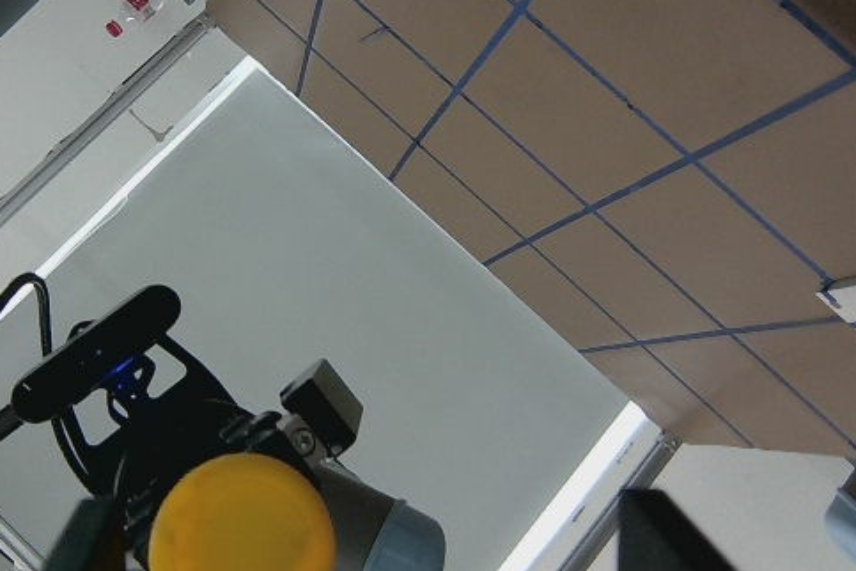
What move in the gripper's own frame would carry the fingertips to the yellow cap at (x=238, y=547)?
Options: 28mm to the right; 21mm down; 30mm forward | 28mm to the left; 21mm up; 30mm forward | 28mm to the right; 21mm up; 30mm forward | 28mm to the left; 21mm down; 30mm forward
28mm to the left; 21mm down; 30mm forward

